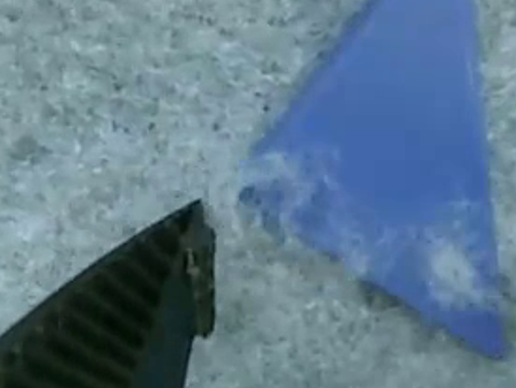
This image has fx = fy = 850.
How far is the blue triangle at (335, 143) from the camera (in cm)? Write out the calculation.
Real size ~ 3.1 cm
Edges: (252, 151), (485, 130)
Apparent size = sqrt((485 - 252)**2 + (151 - 130)**2) = 234 px
Depth = focal length * real size / apparent size = 850 * 3.1 / 234 = 11.3 cm
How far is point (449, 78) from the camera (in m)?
0.110
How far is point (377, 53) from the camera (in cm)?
10.8
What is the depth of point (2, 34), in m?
0.118
